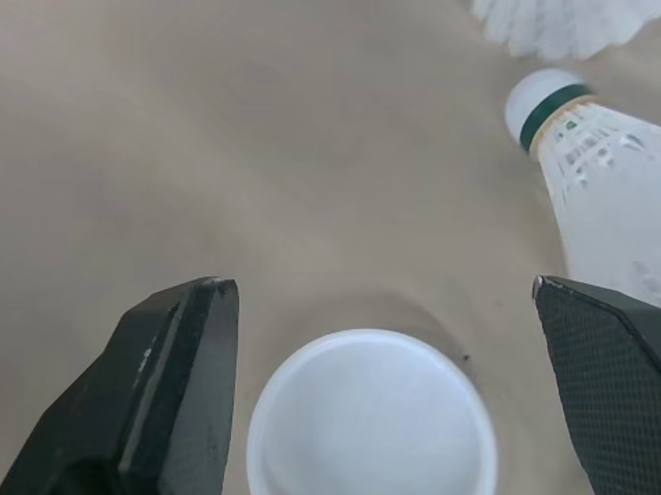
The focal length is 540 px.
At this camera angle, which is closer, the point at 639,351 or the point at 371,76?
the point at 639,351

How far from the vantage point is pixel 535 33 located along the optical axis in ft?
0.657

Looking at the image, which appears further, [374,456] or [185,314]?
[374,456]

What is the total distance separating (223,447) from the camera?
8.2 centimetres

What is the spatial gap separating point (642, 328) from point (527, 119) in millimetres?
125

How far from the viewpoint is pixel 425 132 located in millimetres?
193

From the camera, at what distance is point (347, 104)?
0.200 m

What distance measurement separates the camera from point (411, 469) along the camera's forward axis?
15.5 centimetres

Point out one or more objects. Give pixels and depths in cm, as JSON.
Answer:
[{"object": "round white plastic lid", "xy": [374, 448], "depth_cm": 15.8}]

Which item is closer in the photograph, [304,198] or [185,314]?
[185,314]

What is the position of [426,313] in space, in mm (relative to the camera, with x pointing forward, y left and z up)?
(171, -30, -21)

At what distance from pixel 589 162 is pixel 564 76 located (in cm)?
4.1

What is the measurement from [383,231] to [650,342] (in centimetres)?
11.6

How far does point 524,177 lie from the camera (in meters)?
0.183

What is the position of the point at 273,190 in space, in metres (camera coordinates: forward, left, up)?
(0.192, 0.020, 0.020)

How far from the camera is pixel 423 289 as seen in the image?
0.570ft

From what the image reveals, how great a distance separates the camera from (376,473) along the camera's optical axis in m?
0.156
